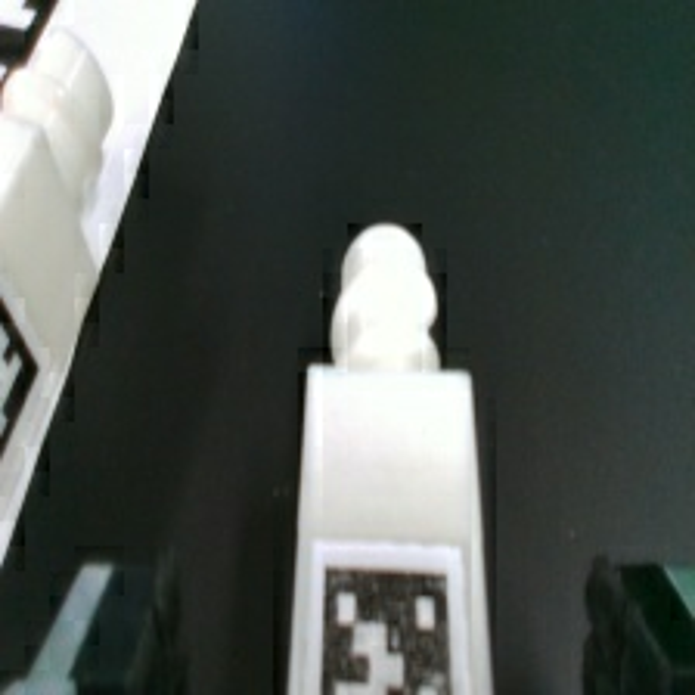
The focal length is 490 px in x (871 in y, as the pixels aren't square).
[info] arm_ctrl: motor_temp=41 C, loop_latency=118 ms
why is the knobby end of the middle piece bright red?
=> it's not red, it's white
Now determine: the point at x=603, y=150 or the white leg near x=389, y=435, which is farther from the camera?
=> point at x=603, y=150
farther from camera: the point at x=383, y=333 than the point at x=646, y=107?
=> no
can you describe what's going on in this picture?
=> a white blocky piece with a rounded, knobby end and a black and white square marker points up the middle of a dark surface. a similar white piece is partly visible at the left, beside a white edge. blurry dark gripper fingers show at the bottom corners.
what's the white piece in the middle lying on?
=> a dark, plain surface
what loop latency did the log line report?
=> the loop latency was 118 ms.
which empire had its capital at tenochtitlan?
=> the aztec empire
